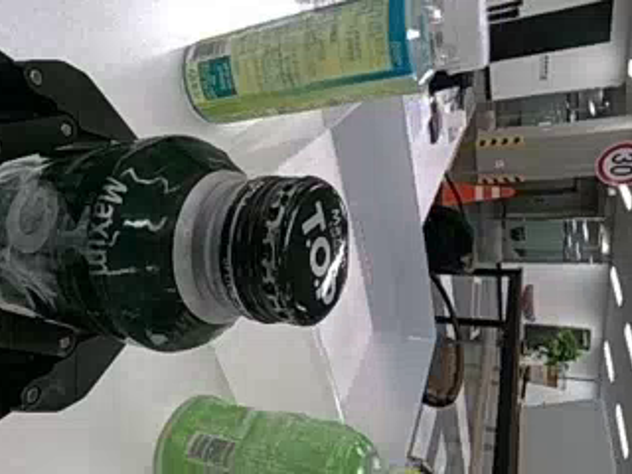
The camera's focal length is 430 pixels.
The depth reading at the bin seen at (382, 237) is 50.3 centimetres.
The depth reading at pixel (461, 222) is 167.2 centimetres.
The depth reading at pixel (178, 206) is 9.7 centimetres.
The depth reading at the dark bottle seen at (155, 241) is 9.4 centimetres.
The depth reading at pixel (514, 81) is 819.8 centimetres.
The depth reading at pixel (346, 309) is 49.7 centimetres.
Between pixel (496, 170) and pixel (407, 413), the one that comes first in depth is pixel (407, 413).
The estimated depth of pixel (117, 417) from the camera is 22.6 centimetres.
